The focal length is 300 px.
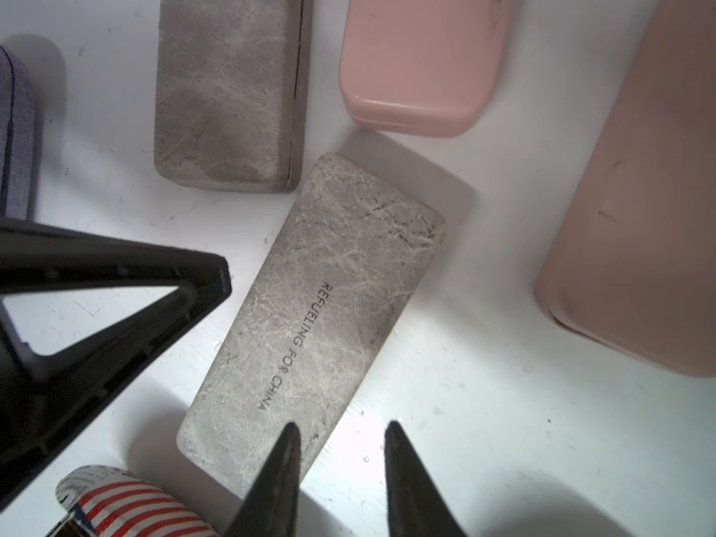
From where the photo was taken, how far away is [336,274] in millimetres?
134

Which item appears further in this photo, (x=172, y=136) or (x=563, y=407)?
(x=563, y=407)

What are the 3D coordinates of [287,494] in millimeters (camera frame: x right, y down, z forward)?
(-20, 58, 82)

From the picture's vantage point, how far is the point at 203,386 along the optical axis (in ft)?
0.469

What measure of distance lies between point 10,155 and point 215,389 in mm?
182

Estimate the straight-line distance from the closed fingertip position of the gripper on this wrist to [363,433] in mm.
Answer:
84

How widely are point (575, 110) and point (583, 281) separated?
0.079 metres

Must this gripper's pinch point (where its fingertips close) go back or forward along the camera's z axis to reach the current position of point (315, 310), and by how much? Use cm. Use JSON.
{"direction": "forward", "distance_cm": 4.1}

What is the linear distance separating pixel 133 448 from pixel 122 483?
0.122ft

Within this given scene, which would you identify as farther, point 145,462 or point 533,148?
point 145,462

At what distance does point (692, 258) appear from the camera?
0.127 metres

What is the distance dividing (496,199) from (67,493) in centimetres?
25.1

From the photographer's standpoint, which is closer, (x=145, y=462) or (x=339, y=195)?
(x=339, y=195)

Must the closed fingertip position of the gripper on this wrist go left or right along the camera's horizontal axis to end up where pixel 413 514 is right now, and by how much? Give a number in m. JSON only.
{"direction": "right", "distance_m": 0.017}

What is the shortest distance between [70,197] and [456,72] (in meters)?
0.237

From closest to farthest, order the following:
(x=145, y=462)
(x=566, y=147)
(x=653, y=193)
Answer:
(x=653, y=193)
(x=566, y=147)
(x=145, y=462)

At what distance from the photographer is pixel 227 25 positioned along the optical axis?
5.24 inches

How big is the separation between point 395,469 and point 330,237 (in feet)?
0.279

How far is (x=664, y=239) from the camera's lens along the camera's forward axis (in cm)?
12.7

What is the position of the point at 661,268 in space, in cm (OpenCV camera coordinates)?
(11.9, 0.0, 12.8)

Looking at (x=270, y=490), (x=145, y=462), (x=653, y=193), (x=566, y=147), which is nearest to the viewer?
(x=270, y=490)

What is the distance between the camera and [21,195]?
173 mm

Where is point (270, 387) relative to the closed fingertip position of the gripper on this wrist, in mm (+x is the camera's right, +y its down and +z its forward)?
(-36, 3, 45)

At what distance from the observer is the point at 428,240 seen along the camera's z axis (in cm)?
13.0

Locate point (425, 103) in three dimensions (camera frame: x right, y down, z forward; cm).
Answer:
(2.9, -6.7, 13.3)

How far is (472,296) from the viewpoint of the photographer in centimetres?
16.1

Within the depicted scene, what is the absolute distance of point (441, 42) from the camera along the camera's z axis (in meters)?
0.130
